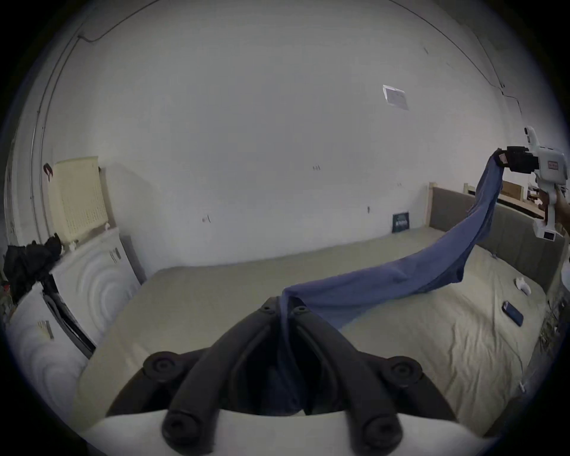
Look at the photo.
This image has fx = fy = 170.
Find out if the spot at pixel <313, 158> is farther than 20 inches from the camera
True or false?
true
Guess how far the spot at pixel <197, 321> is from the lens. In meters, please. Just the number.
0.50
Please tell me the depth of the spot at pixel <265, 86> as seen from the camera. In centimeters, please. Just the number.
69
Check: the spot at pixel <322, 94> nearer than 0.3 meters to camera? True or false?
false
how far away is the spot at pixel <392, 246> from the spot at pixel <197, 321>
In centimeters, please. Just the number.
104
